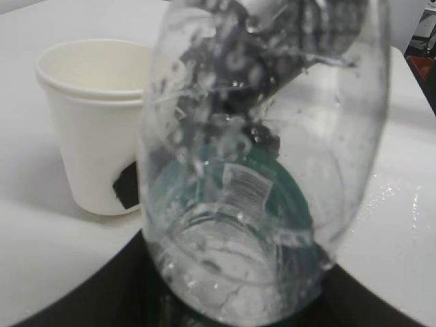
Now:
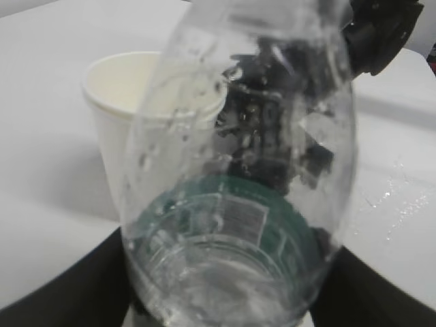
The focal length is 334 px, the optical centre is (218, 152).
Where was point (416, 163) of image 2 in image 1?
[383, 159]
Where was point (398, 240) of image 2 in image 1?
[360, 233]
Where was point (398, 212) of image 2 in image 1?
[361, 206]
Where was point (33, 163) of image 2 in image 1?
out of view
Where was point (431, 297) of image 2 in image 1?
[388, 287]
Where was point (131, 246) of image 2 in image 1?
on the gripper
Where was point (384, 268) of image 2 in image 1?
[344, 260]
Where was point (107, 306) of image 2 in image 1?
on the gripper
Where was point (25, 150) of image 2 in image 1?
out of view
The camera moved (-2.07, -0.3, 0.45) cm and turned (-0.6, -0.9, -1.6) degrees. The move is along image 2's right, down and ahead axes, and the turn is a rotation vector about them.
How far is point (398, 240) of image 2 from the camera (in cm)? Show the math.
Match in image 1: (360, 233)
Lens distortion: small
Corrected for the turn = (360, 233) rotated by (0.6, 0.9, 1.6) degrees = (364, 234)
Parallax in x = 364 - 398 = -34 px
Pixels from centre = 364 - 218 = 146 px
Depth = (focal length * move right - pixels from centre * move ahead) / parallax = (334 * (-2.07) - 146 * 0.45) / (-34) = (-691.38 - 65.7) / (-34) = -757.08 / (-34) = 22.3 cm
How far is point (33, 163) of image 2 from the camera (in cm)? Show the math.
Match in image 1: out of view, so can't triangulate
Depth: about 23.7 cm
